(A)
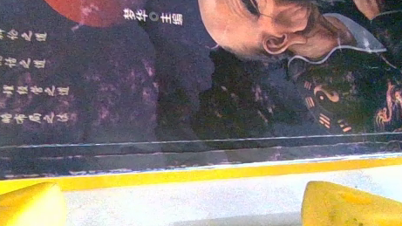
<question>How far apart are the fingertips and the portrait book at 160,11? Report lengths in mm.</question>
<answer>62 millimeters</answer>
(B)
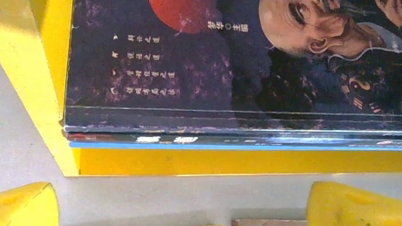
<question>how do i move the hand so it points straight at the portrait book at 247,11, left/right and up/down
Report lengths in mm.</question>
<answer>33 millimeters to the right, 24 millimeters up</answer>
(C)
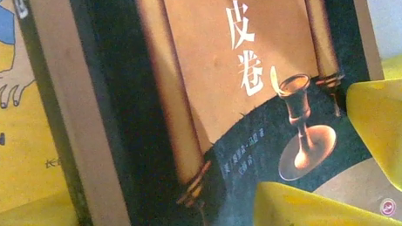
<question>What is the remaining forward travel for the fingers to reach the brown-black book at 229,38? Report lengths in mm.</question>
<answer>32 millimeters</answer>
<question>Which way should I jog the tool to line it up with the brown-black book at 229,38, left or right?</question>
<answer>right</answer>
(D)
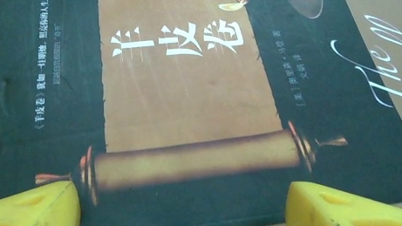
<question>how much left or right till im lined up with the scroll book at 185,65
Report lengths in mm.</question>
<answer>1 millimeter to the right</answer>
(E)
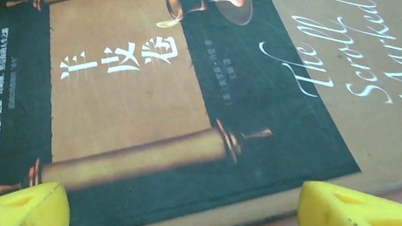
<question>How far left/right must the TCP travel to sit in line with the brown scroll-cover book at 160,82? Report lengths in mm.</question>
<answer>9 millimeters to the left</answer>
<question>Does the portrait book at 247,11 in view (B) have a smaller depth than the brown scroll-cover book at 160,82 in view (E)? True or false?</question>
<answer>false</answer>
